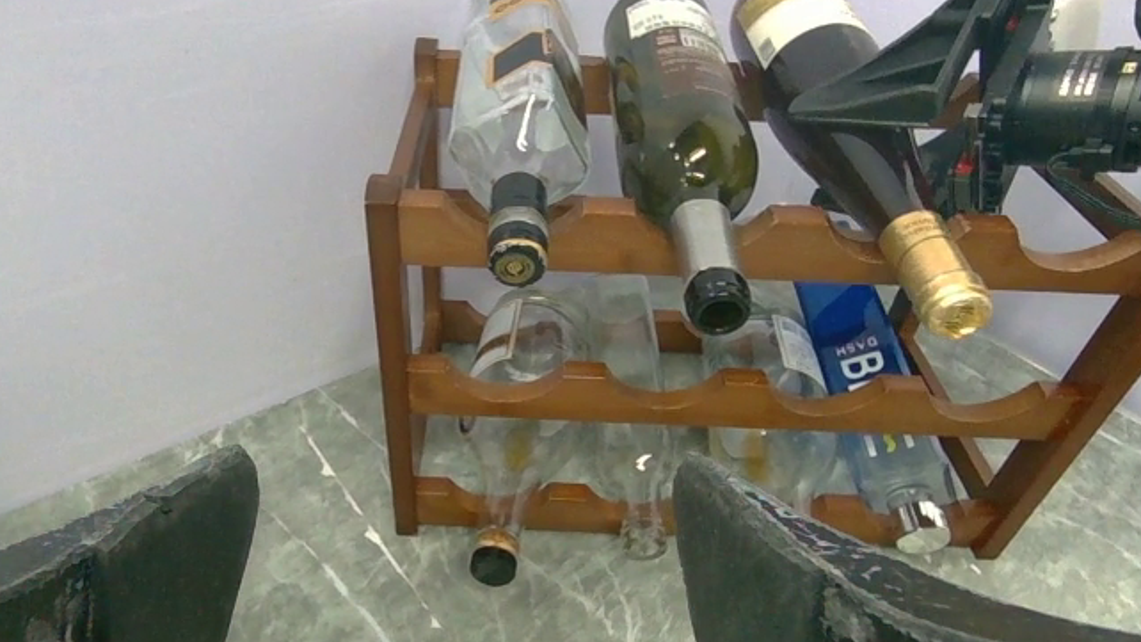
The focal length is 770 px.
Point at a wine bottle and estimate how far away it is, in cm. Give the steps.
Position in the image: (519, 139)
Endpoints: (449, 131), (583, 115)
Apparent size = sqrt((583 - 449)**2 + (131 - 115)**2) = 135 px
Real size ~ 7.6 cm
Depth = focal length * real size / apparent size = 770 * 7.6 / 135 = 43.3 cm
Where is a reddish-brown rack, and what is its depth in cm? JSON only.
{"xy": [425, 221], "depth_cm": 38.5}
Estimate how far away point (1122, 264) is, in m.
0.388
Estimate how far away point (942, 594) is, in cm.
8.2
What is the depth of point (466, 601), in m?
0.509
